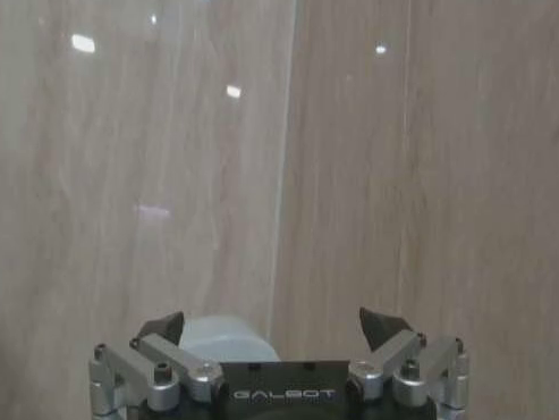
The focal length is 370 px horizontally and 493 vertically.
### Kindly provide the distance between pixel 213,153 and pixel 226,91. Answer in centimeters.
7.9 cm.

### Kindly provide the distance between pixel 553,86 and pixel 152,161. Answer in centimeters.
47.6 cm.

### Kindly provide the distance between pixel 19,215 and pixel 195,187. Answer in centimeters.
25.0 cm.

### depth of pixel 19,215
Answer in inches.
19.6 in.

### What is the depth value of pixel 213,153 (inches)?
22.4 in.

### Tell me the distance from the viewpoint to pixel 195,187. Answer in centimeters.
56.0 cm.

